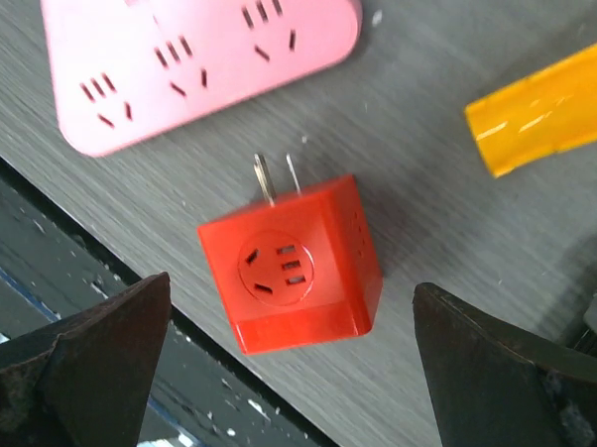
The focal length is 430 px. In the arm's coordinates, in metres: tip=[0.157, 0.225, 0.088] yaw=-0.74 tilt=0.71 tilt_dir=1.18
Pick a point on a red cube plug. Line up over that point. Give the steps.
Red cube plug: at (293, 267)
Spot straight below the gripper: (303, 274)
Gap right in the image ≈ -0.005 m
Gap up in the image ≈ 0.002 m
Image right, in the arm's axes = (cos(yaw), sin(yaw)) = (cos(-0.74), sin(-0.74)) = (0.738, -0.674)
Image up, in the arm's axes = (-sin(yaw), cos(yaw)) = (0.674, 0.738)
Move = gap right × image right + gap up × image up = -0.005 × (0.738, -0.674) + 0.002 × (0.674, 0.738) = (-0.002, 0.005) m
Goal = tip + move = (0.157, 0.225) + (-0.002, 0.005) = (0.155, 0.230) m
Distance to move = √((-0.002)² + 0.005²) = 0.005 m
Lined up to begin with (within 0.02 m)? 0.005 < 0.02, so yes
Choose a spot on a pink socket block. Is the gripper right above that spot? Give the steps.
Pink socket block: at (193, 59)
Spot straight below the gripper: (303, 274)
Gap right in the image ≈ -0.054 m
Gap up in the image ≈ 0.083 m
Image right, in the arm's axes = (cos(yaw), sin(yaw)) = (cos(-0.74), sin(-0.74)) = (0.738, -0.674)
Image up, in the arm's axes = (-sin(yaw), cos(yaw)) = (0.674, 0.738)
Move = gap right × image right + gap up × image up = -0.054 × (0.738, -0.674) + 0.083 × (0.674, 0.738) = (0.016, 0.098) m
Goal = tip + move = (0.157, 0.225) + (0.016, 0.098) = (0.173, 0.323) m
Distance to move = √(0.016² + 0.098²) = 0.099 m
Lined up (within 0.02 m)? 0.099 ≥ 0.02, so no
